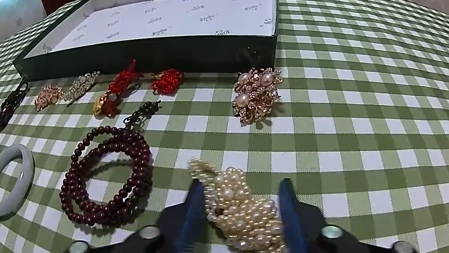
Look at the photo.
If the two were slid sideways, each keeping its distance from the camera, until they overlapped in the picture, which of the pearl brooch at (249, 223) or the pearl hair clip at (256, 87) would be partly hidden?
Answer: the pearl hair clip
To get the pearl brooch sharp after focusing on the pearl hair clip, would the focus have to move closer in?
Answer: yes
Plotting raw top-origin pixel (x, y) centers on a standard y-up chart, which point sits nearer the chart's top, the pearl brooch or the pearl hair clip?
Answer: the pearl brooch
